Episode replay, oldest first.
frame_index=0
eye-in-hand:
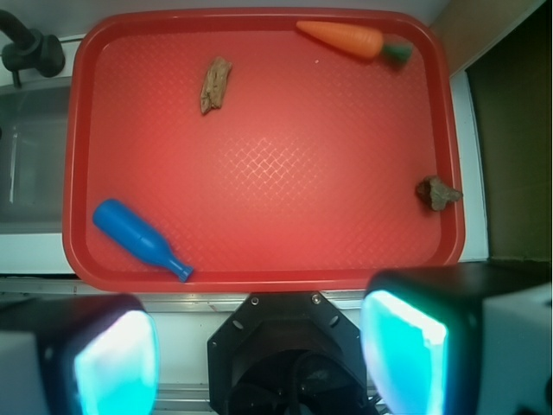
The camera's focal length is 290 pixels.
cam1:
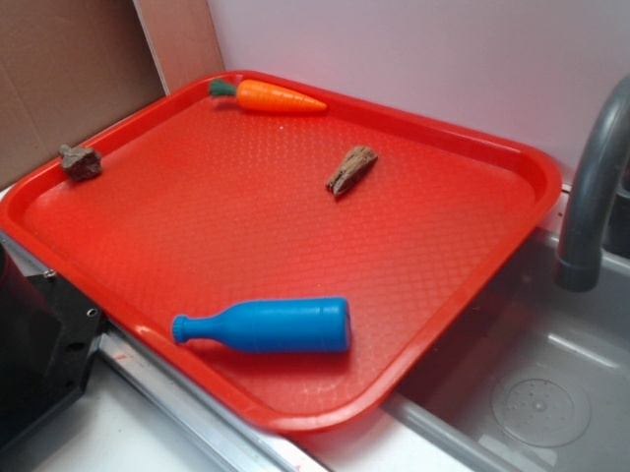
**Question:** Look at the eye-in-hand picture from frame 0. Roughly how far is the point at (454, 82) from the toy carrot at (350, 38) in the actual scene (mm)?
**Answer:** approx. 134 millimetres

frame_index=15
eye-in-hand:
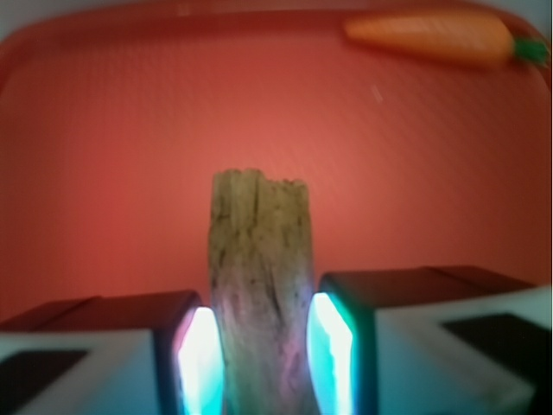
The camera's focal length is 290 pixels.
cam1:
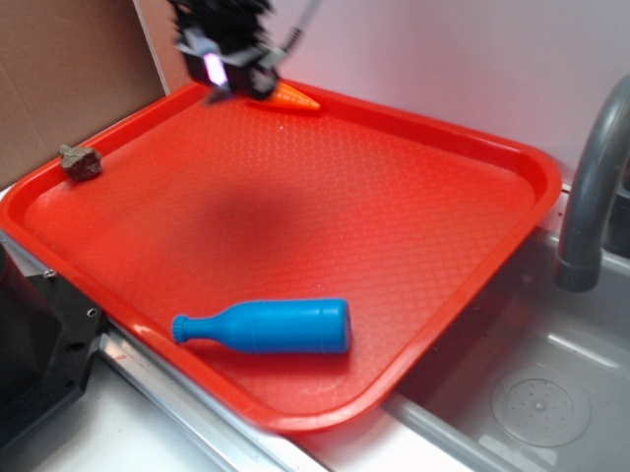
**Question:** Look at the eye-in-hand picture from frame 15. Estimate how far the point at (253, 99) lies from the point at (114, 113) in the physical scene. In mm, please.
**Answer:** approx. 85 millimetres

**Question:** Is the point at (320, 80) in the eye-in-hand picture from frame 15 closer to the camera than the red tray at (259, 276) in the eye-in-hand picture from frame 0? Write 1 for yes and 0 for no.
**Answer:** 1

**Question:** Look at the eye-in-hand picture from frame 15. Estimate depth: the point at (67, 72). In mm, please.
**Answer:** approx. 171 millimetres

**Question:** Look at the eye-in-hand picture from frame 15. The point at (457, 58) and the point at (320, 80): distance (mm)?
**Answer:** approx. 82 millimetres

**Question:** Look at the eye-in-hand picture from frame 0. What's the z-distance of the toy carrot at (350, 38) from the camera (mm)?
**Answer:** approx. 301 millimetres

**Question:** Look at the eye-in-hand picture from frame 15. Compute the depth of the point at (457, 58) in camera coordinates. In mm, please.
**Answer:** approx. 155 millimetres

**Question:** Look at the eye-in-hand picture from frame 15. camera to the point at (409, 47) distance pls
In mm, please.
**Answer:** approx. 156 millimetres

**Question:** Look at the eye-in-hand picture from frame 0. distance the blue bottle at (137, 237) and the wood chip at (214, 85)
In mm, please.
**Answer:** approx. 173 millimetres

